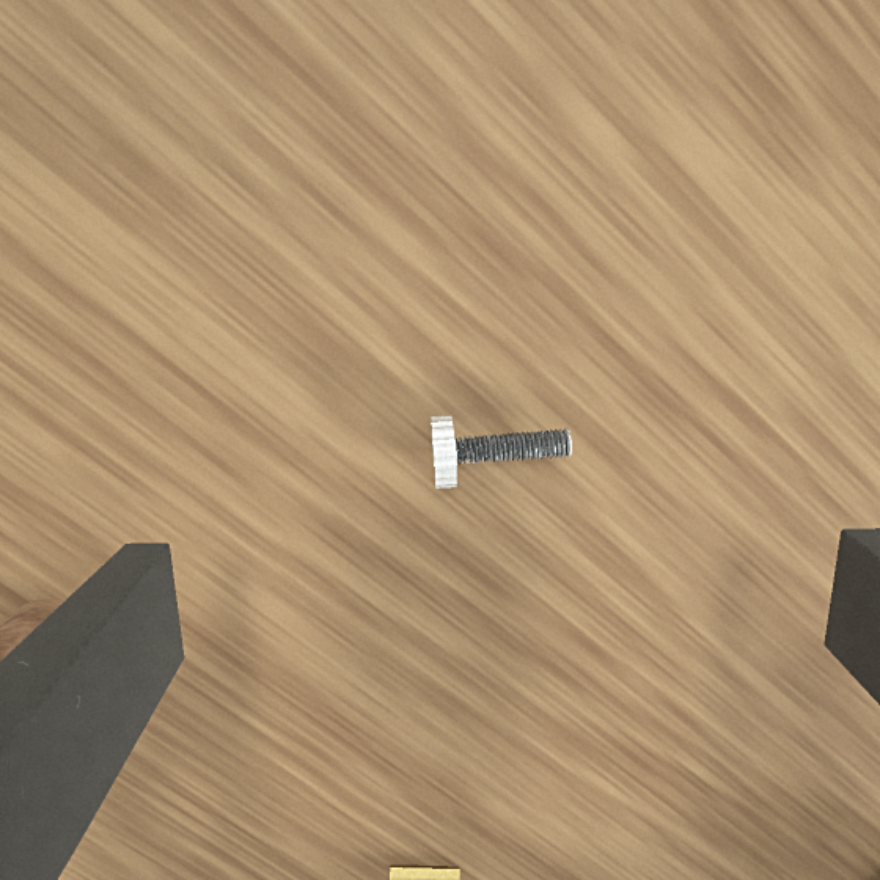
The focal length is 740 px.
- How far ahead of your fingertips is the point at (769, 302), counting only the way the gripper faces? No need to be exact. Reply in plain English.
- About 2 inches along the axis.
- Sideways distance, fingertips to the point at (769, 302)? No need to be exact. Reply in plain English.
- Looks like 2 inches to the right.
- What direction, left or right, puts the gripper in line with the point at (739, 616)? Reply in plain English.
- Right, as far as I can tell.
- Distance, please: fingertips to the point at (489, 775). No need to be exact. Reply in plain English.
- It's 3 inches.
- What's the forward offset of the point at (739, 616) from the fingertips along the tool axis? No need to be exact. Reply in plain English.
- The point at (739, 616): 2 inches.
- What depth does the camera see the bolt near (491, 448) at? No need to be exact. Reply in plain English.
- The camera is 6 inches from the bolt near (491, 448).
